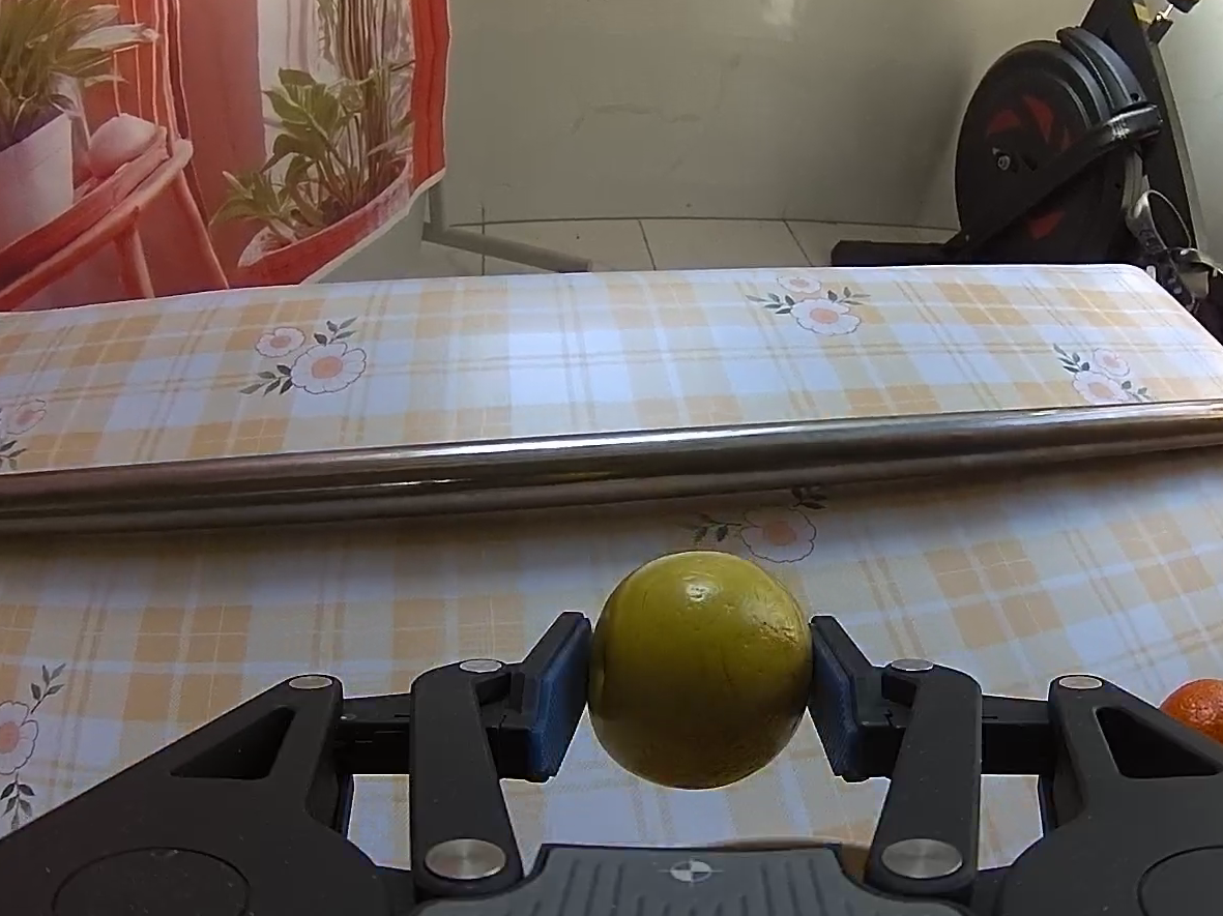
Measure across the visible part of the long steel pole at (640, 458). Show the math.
Real size ≈ 2.6 cm
Endpoints: (639, 433), (643, 499)
Size in pixels = √((643 - 639)² + (499 - 433)²) = 66 px
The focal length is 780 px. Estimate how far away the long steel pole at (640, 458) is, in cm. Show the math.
Depth = focal length × real size / size in pixels = 780 × 2.6 / 66 = 30.7 cm
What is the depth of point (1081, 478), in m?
0.354
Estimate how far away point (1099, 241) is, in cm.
102.0
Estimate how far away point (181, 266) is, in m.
0.661
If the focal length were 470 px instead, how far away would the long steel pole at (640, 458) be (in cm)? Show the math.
Depth = focal length × real size / size in pixels = 470 × 2.6 / 66 = 18.5 cm
